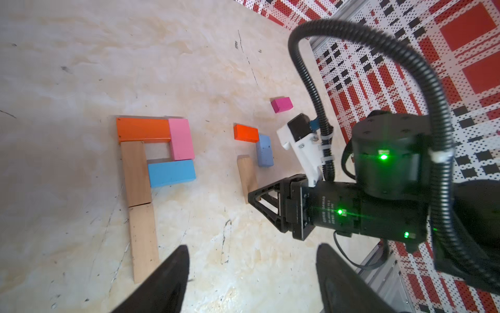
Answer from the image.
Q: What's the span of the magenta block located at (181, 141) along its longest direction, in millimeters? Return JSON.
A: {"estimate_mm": 60}
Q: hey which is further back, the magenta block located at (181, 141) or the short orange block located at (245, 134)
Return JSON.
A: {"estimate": "short orange block"}
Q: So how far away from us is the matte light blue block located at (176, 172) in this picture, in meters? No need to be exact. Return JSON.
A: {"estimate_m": 0.24}
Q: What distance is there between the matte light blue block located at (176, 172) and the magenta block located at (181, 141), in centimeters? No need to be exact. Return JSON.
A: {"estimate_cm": 4}
